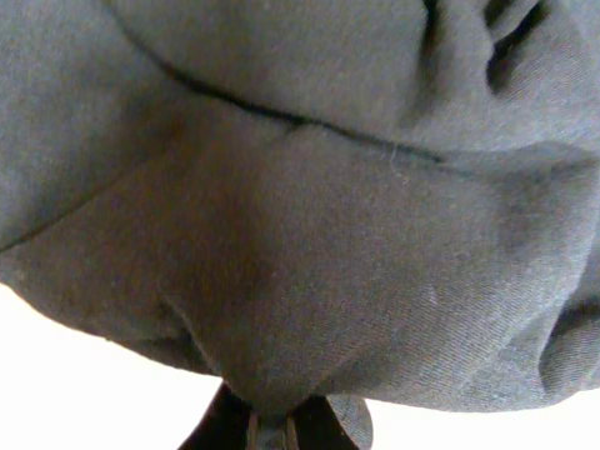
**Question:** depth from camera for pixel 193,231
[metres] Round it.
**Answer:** Around 0.12 m.

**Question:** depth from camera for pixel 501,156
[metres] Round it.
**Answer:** Around 0.14 m.

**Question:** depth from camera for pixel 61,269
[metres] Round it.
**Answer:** Around 0.12 m.

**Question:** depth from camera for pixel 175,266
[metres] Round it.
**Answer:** Around 0.12 m.

